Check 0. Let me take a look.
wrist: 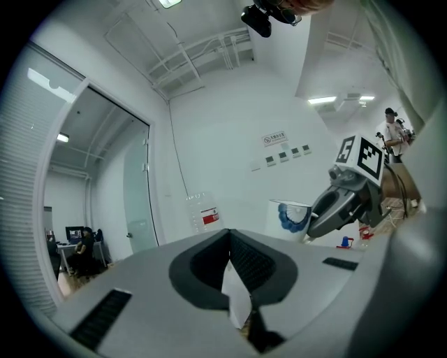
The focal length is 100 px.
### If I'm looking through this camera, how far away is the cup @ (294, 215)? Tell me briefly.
12.8cm or so.

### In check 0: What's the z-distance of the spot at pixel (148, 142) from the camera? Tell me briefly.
Roughly 106.0cm from the viewpoint.

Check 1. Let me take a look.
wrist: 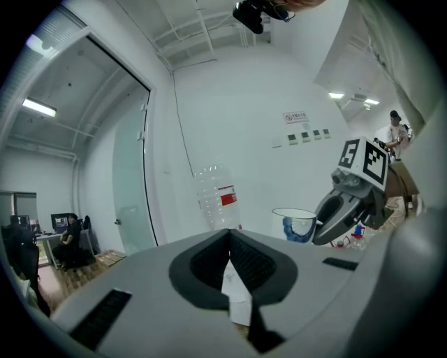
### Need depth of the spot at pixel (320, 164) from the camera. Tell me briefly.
Roughly 72.9cm from the viewpoint.

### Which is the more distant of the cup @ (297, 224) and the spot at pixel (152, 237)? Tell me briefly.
Farther: the spot at pixel (152, 237)

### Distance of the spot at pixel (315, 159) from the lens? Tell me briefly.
About 74.2cm from the camera.

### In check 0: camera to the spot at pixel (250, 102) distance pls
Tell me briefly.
Looks like 111.0cm.

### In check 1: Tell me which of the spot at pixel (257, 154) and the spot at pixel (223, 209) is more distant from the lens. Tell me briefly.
My answer is the spot at pixel (257, 154).

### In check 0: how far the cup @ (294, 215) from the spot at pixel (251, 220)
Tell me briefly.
The distance is about 87.2cm.

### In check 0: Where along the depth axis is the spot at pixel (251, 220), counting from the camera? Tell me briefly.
Around 91.7cm.

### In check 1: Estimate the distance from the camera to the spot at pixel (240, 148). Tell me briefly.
That's 87.3cm.

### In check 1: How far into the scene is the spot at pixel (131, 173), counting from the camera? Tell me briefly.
Approximately 74.6cm.

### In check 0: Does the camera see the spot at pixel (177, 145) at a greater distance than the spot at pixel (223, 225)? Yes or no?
Yes

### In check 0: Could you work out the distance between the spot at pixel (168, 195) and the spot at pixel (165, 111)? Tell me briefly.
141.4cm

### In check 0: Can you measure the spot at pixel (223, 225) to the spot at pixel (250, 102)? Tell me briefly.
I'd say 144.0cm.

